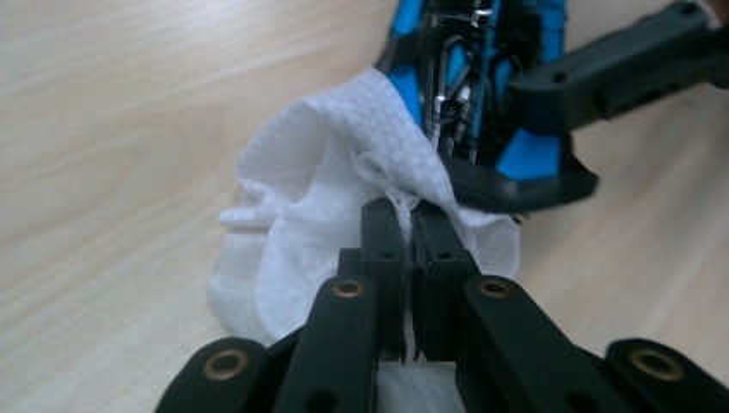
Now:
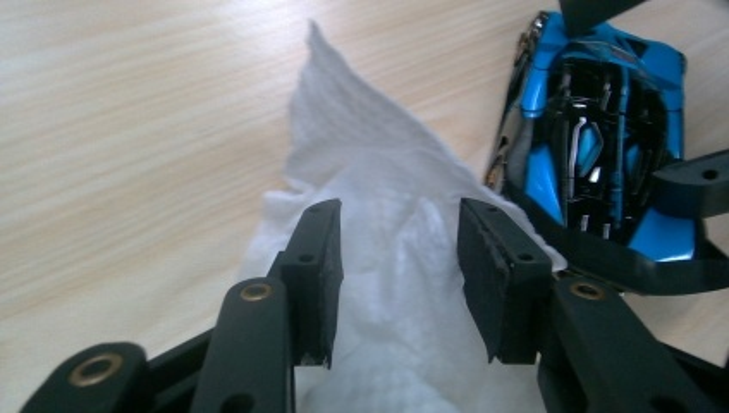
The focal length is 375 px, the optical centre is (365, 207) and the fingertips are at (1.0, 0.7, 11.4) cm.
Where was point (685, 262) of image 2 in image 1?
[544, 179]
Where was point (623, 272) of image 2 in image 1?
[479, 193]
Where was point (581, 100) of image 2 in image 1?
[451, 15]
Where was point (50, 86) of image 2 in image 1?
out of view
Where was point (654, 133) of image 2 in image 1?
[526, 49]
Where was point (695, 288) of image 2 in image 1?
[550, 203]
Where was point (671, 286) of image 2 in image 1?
[526, 203]
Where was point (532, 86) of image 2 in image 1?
[407, 8]
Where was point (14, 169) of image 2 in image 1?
out of view
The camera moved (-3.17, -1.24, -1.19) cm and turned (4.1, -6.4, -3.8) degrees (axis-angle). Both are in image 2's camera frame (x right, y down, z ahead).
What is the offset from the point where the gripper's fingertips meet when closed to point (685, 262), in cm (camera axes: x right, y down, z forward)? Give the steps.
Same point in image 1: (544, 179)
Lens distortion: small
Without the rotation = (544, 179) rotated by (-4.1, 6.4, 3.8) degrees = (599, 219)
Parallax in x = 599 - 685 = -86 px
Pixels from centre = 599 - 365 = 234 px
Depth = (focal length * move right - pixels from centre * move ahead) / parallax = (375 * (-3.17) - 234 * (-1.19)) / (-86) = (-1188.75 - (-278.46)) / (-86) = -910.29 / (-86) = 10.6 cm
Right of the camera ≈ 9.2 cm
Down from the camera ≈ 1.6 cm
From the fingertips = (right, down, depth) - fingertips = (9.2, 1.6, 10.6) - (1.0, 0.7, 11.4) = (8.2, 0.9, -0.8) cm
Between the fingers? no
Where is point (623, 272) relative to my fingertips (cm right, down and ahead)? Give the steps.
Same point in image 1: (479, 193)
Lens distortion: small
Without the rotation = (479, 193) rotated by (-4.1, 6.4, 3.8) degrees = (526, 229)
Parallax in x = 526 - 623 = -97 px
Pixels from centre = 526 - 365 = 161 px
Depth = (focal length * move right - pixels from centre * move ahead) / parallax = (375 * (-3.17) - 161 * (-1.19)) / (-97) = (-1188.75 - (-191.59)) / (-97) = -997.16 / (-97) = 10.3 cm
Right of the camera = (x - centre x) * depth / focal length = (623 - 365) * 10.3 / 375 = 7.1 cm
Down from the camera = (y - centre y) * depth / focal length = (272 - 207) * 10.3 / 375 = 1.8 cm
From the fingertips = (right, down, depth) - fingertips = (7.1, 1.8, 10.3) - (1.0, 0.7, 11.4) = (6.1, 1.1, -1.1) cm
Between the fingers? no
